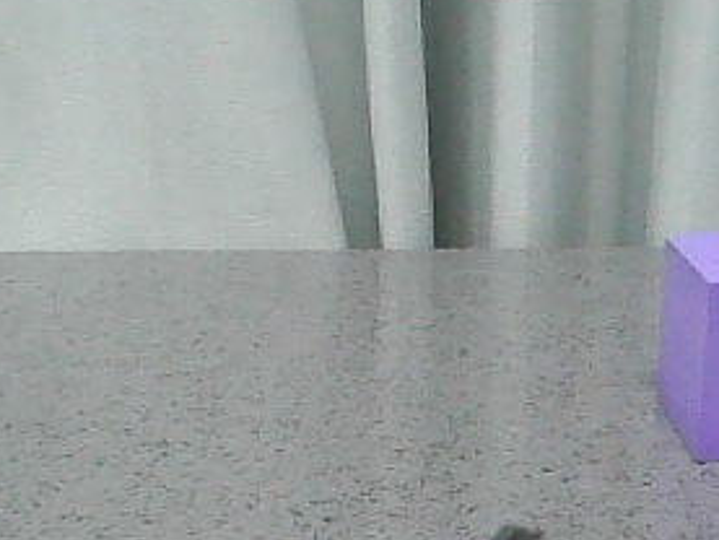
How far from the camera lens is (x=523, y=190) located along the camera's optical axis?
657mm

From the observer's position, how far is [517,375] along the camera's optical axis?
473 millimetres

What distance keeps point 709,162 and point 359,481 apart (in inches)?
13.36

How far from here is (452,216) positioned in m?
0.68

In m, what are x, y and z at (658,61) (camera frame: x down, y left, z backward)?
(-0.108, -0.154, -0.652)

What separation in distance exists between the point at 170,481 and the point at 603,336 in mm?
204

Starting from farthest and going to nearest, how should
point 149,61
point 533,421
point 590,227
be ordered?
point 590,227, point 149,61, point 533,421

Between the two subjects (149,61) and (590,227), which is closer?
(149,61)

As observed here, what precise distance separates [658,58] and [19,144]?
323 mm

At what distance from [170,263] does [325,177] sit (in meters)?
0.09

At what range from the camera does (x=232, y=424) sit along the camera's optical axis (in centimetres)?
43.6

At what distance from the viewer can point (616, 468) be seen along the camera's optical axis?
0.39m

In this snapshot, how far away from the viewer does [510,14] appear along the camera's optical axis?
635 millimetres

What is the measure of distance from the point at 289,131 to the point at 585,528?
0.34 m

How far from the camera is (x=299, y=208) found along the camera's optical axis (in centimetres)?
65.5

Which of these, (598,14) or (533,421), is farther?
(598,14)

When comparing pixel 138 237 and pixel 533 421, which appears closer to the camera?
pixel 533 421

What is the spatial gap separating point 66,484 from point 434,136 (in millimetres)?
333

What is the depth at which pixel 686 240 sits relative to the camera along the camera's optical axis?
1.405 feet

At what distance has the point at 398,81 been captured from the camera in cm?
63.6

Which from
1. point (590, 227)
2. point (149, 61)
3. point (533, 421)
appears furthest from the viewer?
point (590, 227)

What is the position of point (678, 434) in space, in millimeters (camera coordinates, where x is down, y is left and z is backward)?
(55, -106, -413)

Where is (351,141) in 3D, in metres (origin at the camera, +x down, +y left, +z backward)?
(-0.066, 0.004, -0.662)
